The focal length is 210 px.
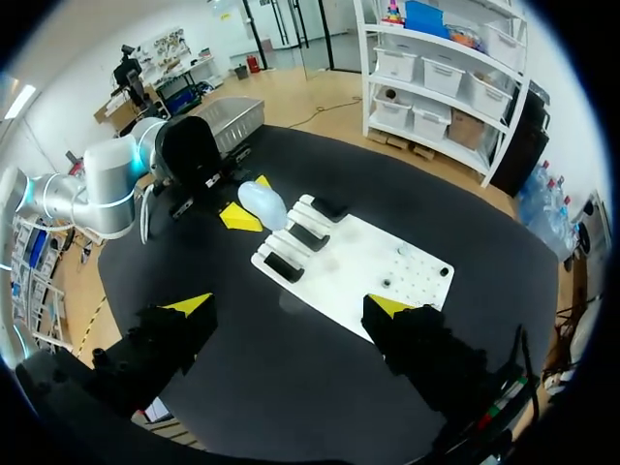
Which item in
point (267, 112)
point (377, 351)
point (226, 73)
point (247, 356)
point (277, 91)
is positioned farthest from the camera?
point (226, 73)

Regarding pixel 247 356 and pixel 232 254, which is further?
pixel 232 254

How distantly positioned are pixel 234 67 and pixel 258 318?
5184 mm

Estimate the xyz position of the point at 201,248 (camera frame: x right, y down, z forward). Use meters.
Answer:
(-0.184, 0.043, 0.361)

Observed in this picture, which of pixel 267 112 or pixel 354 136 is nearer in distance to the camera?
pixel 354 136

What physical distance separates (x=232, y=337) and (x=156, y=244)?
0.935 ft

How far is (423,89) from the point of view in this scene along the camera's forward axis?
3.066 feet

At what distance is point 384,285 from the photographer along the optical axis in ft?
0.86

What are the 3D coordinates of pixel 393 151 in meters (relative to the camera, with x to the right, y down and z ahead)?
(0.780, -0.603, 1.456)

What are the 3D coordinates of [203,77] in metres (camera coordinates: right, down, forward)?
(-1.989, -3.173, 3.168)

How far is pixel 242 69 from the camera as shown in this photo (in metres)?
3.20

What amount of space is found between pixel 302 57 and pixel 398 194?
3.64 metres

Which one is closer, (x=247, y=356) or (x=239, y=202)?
(x=239, y=202)

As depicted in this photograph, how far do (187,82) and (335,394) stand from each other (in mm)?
4466

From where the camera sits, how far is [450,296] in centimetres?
23.1

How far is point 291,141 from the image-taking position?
18.99 inches

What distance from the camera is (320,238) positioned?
0.32 meters

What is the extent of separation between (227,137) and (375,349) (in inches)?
21.62

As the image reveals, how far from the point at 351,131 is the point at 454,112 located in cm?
95.7

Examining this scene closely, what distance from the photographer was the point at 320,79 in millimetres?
2508

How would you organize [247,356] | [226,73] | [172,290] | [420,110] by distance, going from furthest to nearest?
[226,73]
[420,110]
[172,290]
[247,356]

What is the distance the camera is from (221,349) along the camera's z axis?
10.19 inches

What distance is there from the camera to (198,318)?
0.08 meters
